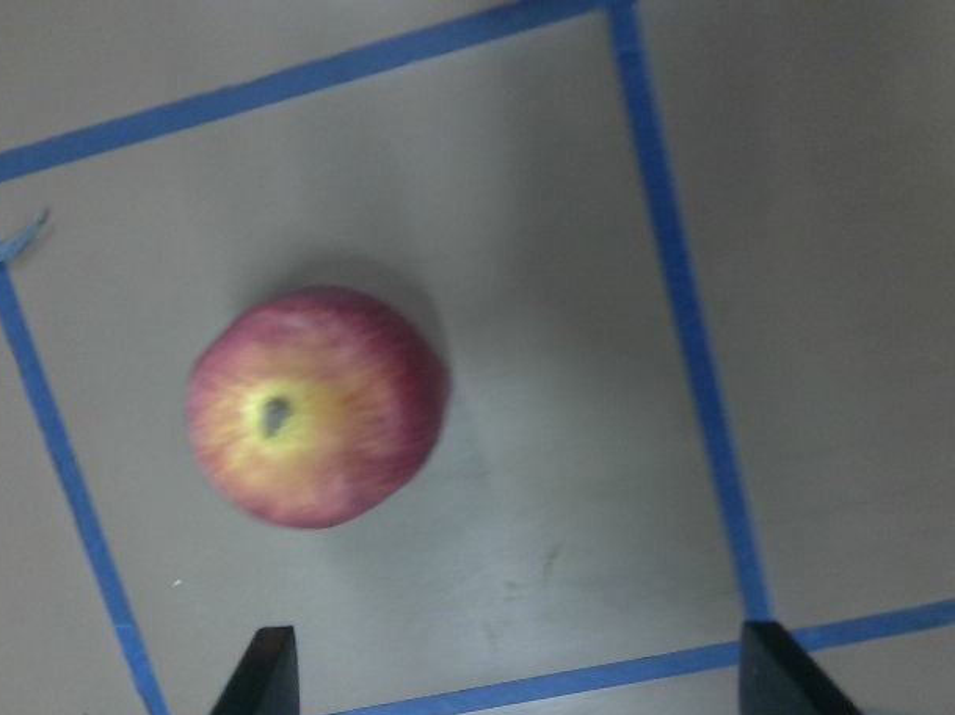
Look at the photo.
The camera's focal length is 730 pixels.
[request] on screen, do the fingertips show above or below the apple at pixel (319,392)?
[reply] Below
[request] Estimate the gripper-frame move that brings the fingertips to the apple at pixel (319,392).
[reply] Left 5.5 centimetres, up 4.6 centimetres, forward 6.7 centimetres
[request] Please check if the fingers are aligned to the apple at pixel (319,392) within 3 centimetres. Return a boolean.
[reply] False
